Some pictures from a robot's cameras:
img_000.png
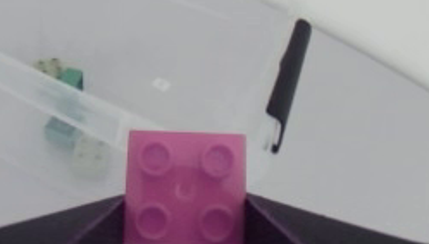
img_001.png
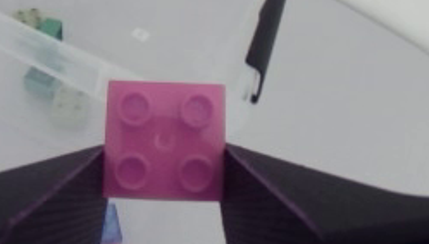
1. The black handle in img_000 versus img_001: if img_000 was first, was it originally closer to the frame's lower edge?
Yes.
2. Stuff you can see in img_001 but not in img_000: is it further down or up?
Down.
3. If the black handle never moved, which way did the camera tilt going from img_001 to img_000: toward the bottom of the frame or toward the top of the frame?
Toward the top of the frame.
